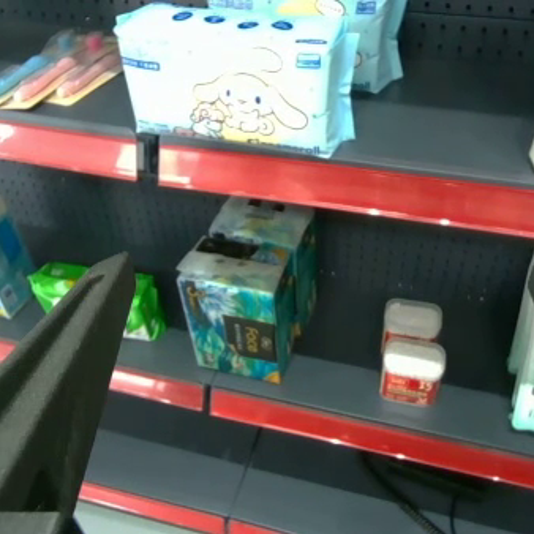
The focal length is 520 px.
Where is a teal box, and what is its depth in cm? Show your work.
Pixel: (236, 282)
Edge pixels: (183, 306), (292, 313)
Apparent span = √((292 − 183)² + (313 − 306)²) = 109 px
True span ≈ 14.8 cm
Distance = focal length × true span ÷ apparent span = 520 × 14.8 ÷ 109 = 70.6 cm
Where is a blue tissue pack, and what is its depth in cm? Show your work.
Pixel: (239, 76)
Edge pixels: (125, 70), (350, 89)
Apparent span = √((350 − 125)² + (89 − 70)²) = 226 px
True span ≈ 20.5 cm
Distance = focal length × true span ÷ apparent span = 520 × 20.5 ÷ 226 = 47.2 cm
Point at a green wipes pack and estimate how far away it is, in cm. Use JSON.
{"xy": [52, 282], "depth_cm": 77.4}
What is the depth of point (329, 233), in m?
0.850
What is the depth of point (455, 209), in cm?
45.6
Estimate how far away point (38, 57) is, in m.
0.614
